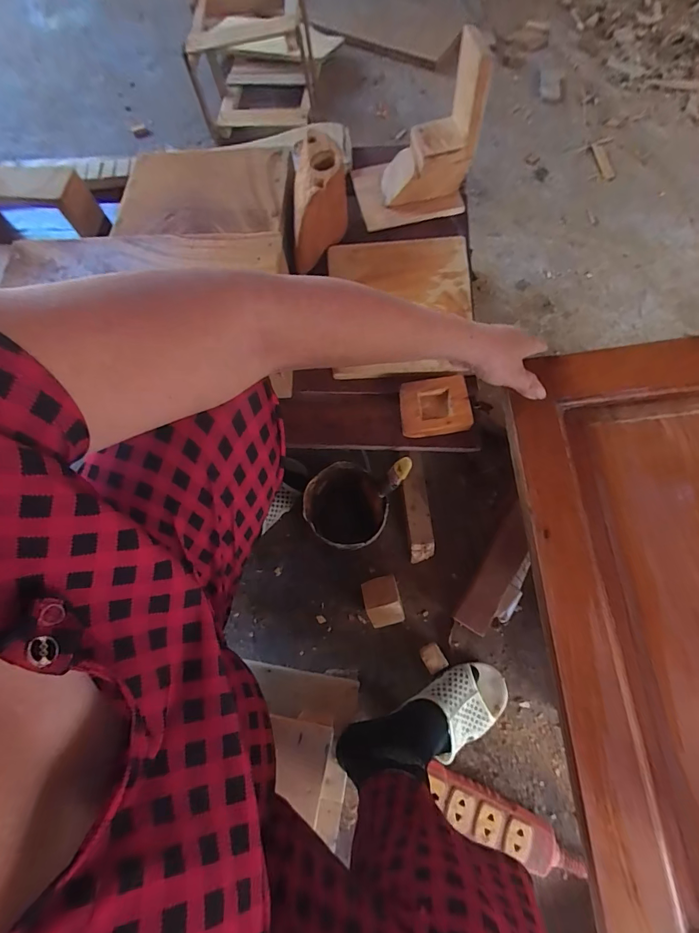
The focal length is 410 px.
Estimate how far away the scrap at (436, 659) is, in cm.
58.5
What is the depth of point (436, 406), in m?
0.484
